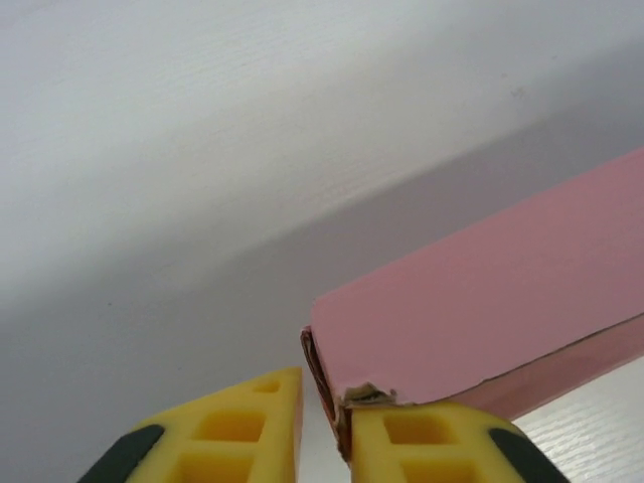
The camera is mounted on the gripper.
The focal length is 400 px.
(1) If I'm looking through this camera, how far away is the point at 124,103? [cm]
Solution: 24.2 centimeters
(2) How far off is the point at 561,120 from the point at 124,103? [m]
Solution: 0.258 meters
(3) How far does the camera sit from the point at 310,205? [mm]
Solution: 214 millimeters
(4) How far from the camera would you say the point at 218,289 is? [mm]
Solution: 205 millimeters
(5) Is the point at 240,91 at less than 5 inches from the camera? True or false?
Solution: false
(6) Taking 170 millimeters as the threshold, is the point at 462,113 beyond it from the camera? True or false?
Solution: true
